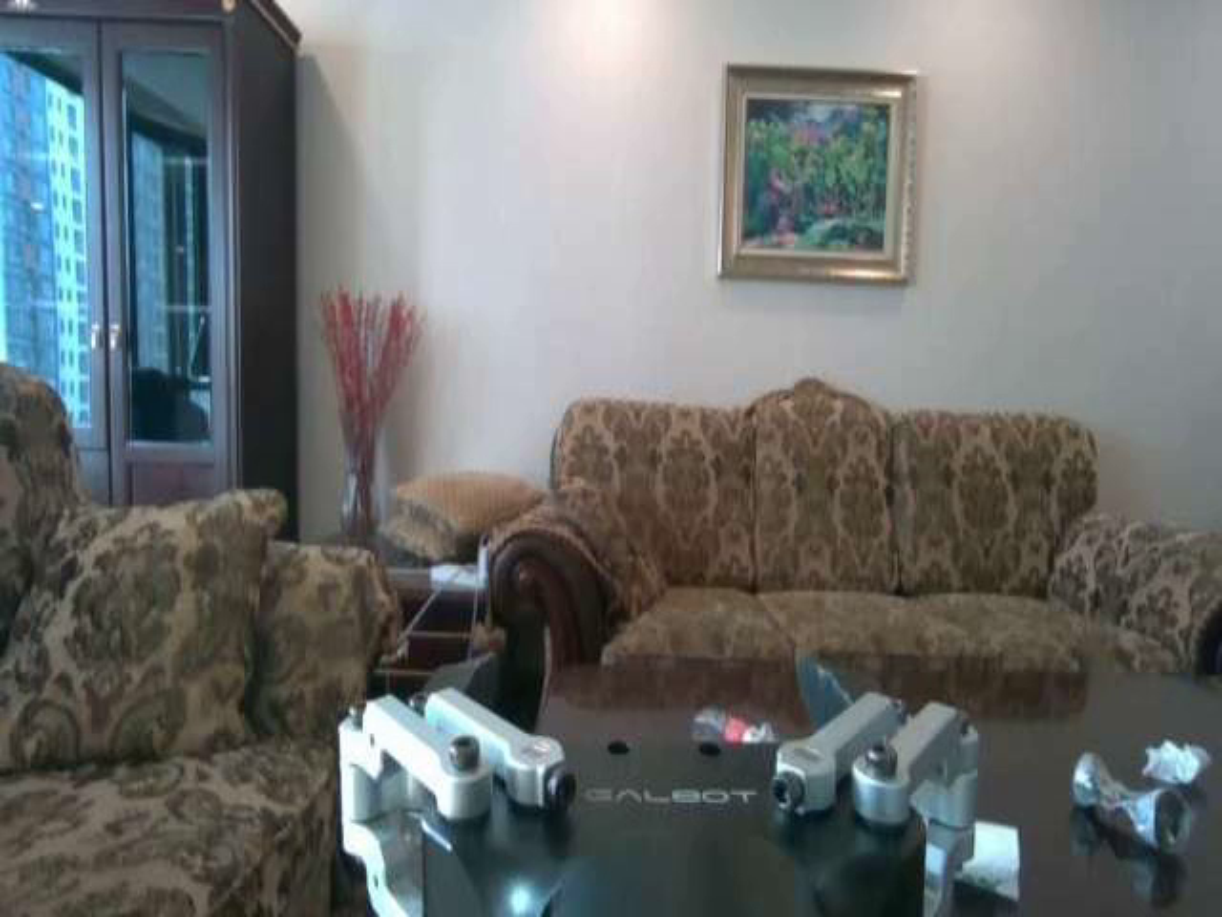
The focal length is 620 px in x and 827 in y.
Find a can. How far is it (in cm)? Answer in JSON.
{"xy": [1125, 805], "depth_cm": 80.4}
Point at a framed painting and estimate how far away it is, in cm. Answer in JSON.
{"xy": [816, 172], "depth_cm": 264.4}
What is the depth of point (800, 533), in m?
2.351
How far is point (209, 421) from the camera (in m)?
2.330
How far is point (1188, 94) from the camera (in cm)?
263.1
